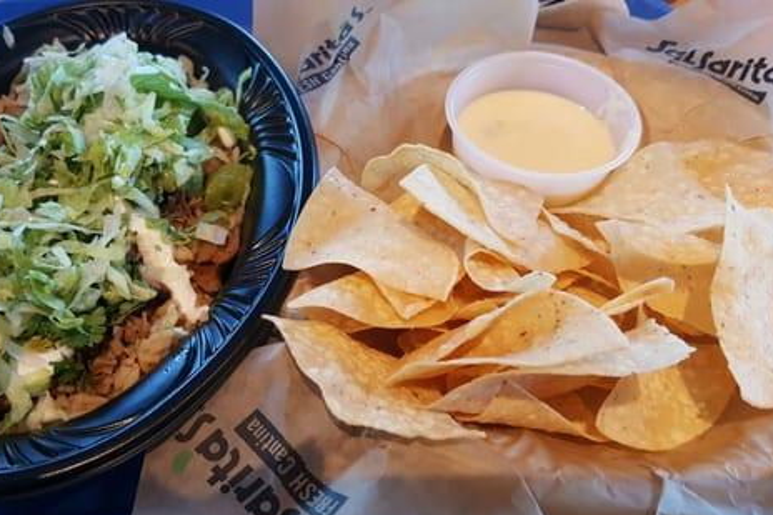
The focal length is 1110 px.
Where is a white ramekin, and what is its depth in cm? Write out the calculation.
Pixel: (555, 84)
Opposite edges: (447, 94), (640, 137)
Span in the image = sqrt((640 - 447)^2 + (137 - 94)^2) = 198 px
Physical span ≈ 7.8 cm
Distance from the camera = focal length * physical span / span in the image = 1110 * 7.8 / 198 = 43.7 cm
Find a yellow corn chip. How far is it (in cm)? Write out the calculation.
Pixel: (758, 299)
Opposite edges: (757, 209), (758, 407)
Span in the image = sqrt((758 - 757)^2 + (407 - 209)^2) = 198 px
Physical span ≈ 6.1 cm
Distance from the camera = focal length * physical span / span in the image = 1110 * 6.1 / 198 = 34.2 cm
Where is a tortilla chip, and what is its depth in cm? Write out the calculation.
Pixel: (525, 337)
Opposite edges: (392, 375), (610, 319)
Span in the image = sqrt((610 - 392)^2 + (375 - 319)^2) = 225 px
Physical span ≈ 7.0 cm
Distance from the camera = focal length * physical span / span in the image = 1110 * 7.0 / 225 = 34.5 cm
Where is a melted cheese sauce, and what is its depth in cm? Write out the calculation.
Pixel: (537, 130)
Opposite edges: (460, 114), (615, 149)
Span in the image = sqrt((615 - 460)^2 + (149 - 114)^2) = 159 px
Physical span ≈ 6.2 cm
Distance from the camera = focal length * physical span / span in the image = 1110 * 6.2 / 159 = 43.3 cm
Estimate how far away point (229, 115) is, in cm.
41.1
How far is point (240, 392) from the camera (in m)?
0.353
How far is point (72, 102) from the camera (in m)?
0.405
